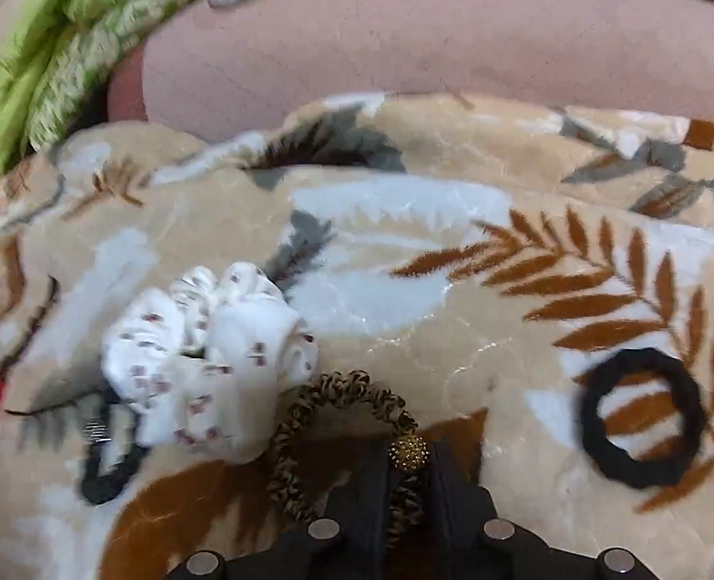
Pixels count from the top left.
Input: Distance from camera to the spot at pixel (140, 140): does it exceed 0.1 m?
Output: Yes
Input: Depth to the spot at pixel (539, 72), please. A rough figure will do.
Output: 0.26 m or so.
Input: Which of the spot at pixel (249, 117) and the spot at pixel (628, 494) is at the greater distance from the camera?
Output: My answer is the spot at pixel (249, 117).
Input: What's the depth to the spot at pixel (335, 108)? A rough figure will do.
Output: Somewhere near 0.28 m.
Input: Determine the distance from the spot at pixel (500, 105) to the spot at pixel (628, 494). A rough figure will do.
Output: They're about 0.26 m apart.
Input: How far is the spot at pixel (72, 356) from where the picture was taken? A rough figure will do.
Output: 0.19 m, roughly.
